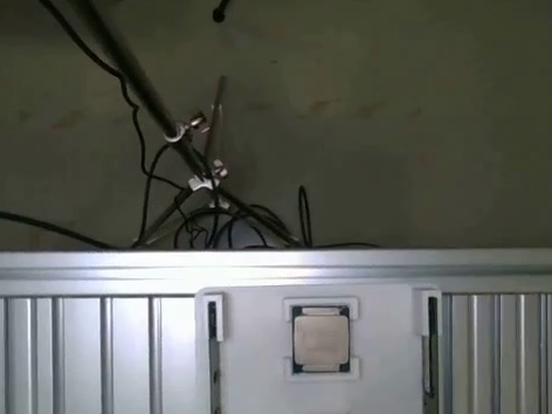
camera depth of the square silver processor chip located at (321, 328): 0.35 m
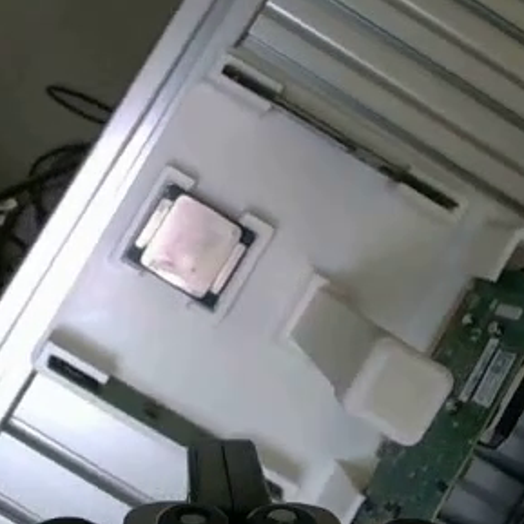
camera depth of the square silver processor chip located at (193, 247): 0.36 m
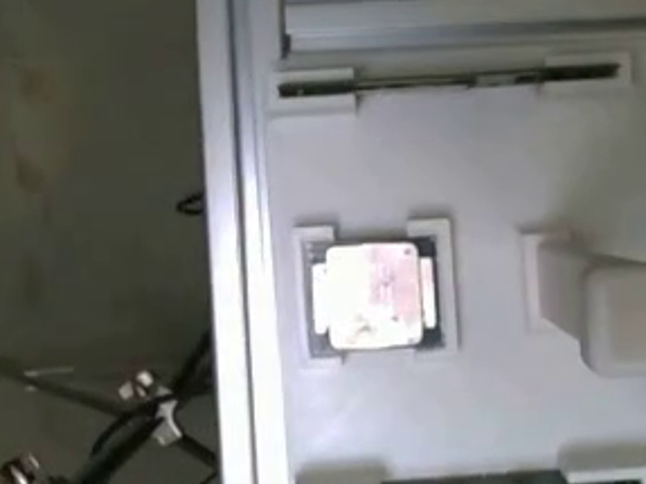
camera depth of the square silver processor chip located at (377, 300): 0.36 m
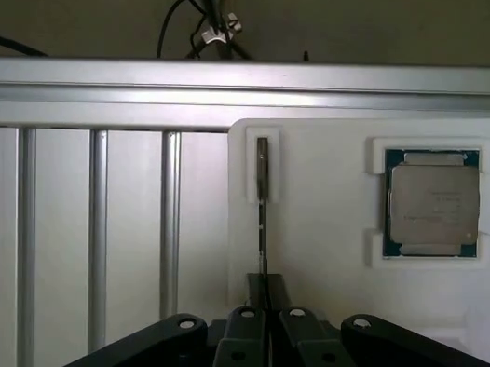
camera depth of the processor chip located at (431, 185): 0.17 m
